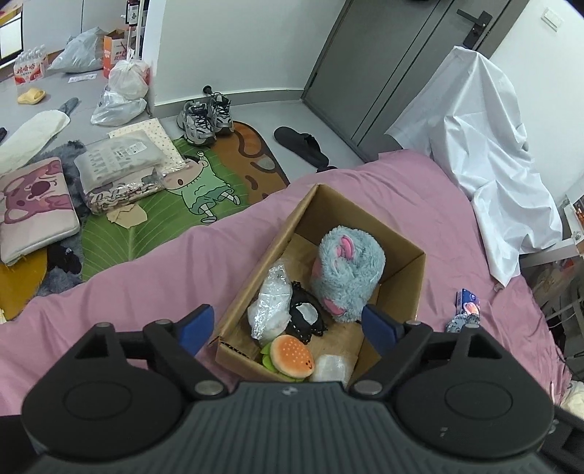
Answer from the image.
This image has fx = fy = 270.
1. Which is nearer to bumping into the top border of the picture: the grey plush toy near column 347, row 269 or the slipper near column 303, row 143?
the slipper
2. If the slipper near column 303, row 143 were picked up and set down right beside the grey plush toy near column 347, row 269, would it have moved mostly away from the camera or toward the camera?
toward the camera
